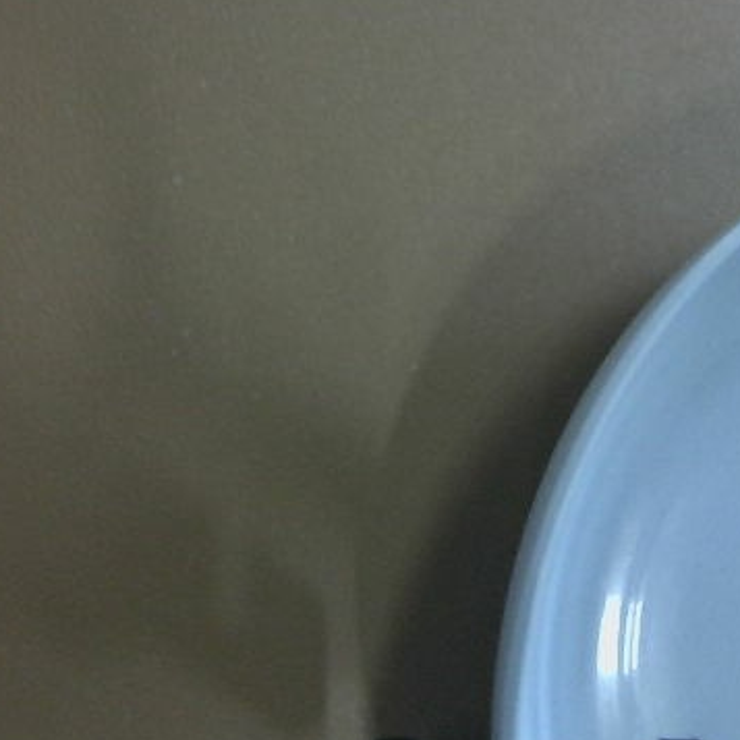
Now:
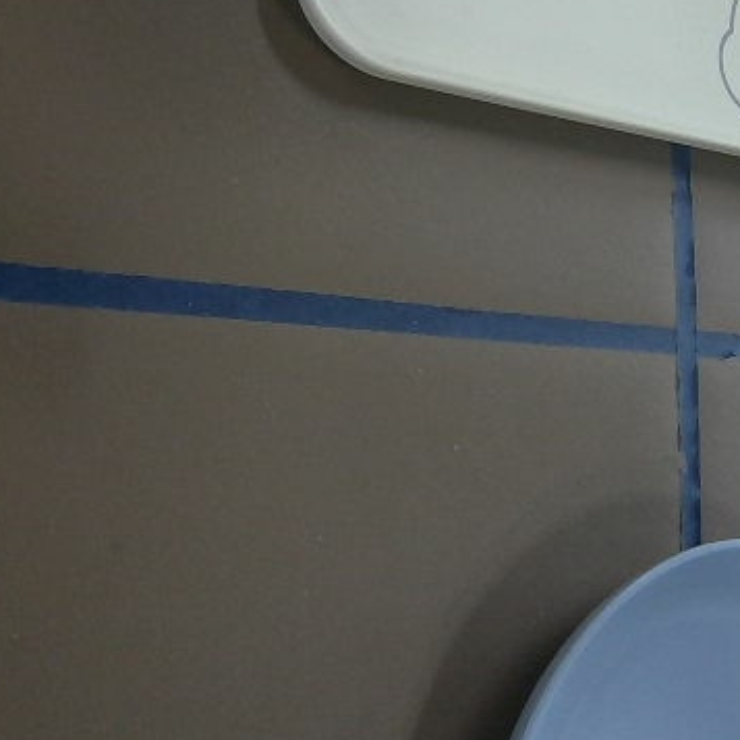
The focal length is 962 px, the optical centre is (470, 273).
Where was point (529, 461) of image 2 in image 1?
[597, 3]
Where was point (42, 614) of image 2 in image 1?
out of view
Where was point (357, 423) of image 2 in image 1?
out of view
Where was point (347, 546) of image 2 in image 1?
[258, 105]
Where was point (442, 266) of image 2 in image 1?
out of view
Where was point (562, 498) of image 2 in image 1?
[653, 75]
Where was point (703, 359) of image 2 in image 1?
out of view
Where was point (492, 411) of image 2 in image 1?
out of view
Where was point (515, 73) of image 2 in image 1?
out of view
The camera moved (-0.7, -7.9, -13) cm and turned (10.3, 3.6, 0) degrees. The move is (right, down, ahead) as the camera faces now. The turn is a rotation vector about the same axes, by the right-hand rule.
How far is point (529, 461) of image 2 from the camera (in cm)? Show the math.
In image 1: (597, 3)
Lens distortion: small
Corrected for the turn = (597, 3) rotated by (-10.3, -3.6, 0) degrees = (533, 184)
Disparity in y = 184 - 461 = -277 px
Pixels from centre = 184 - 273 = -89 px
Depth = (focal length · move down - pixels from centre · move ahead) / disparity = (962 · (-7.9) - (-89) · (-13)) / (-277) = (-7599.8 - 1157) / (-277) = -8756.8 / (-277) = 31.6 cm
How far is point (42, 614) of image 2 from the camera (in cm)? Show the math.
In image 1: out of view, so can't triangulate
Estimated depth ≈ 24.2 cm
